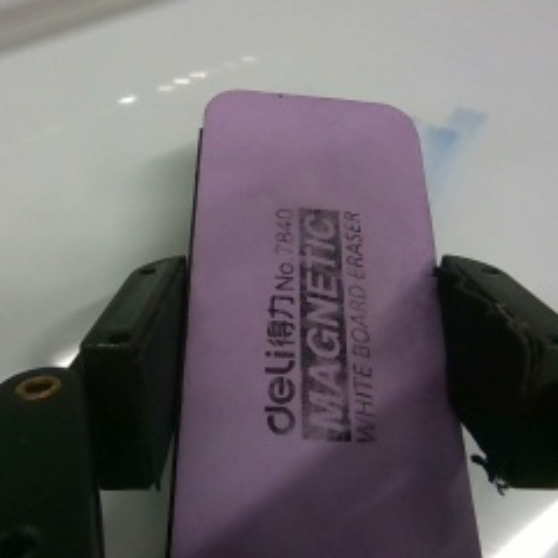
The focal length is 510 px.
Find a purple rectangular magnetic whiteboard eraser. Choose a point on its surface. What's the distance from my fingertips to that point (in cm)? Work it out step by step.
Where the fingertips would meet: at (308, 313), depth ≈ 11.4 cm
Purple rectangular magnetic whiteboard eraser: at (322, 461), depth ≈ 7.7 cm
Ahead = object depth − fingertip depth = 7.7 − 11.4 = -3.7 cm
Right of the fingertips ≈ -0.1 cm
Down from the fingertips ≈ 2.0 cm
Distance = √(ahead² + right² + down²) = √((-3.7)² + (-0.1)² + 2.0²) = 4.2 cm
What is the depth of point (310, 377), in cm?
8.2
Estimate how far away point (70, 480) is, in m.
0.052
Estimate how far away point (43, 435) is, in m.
0.057
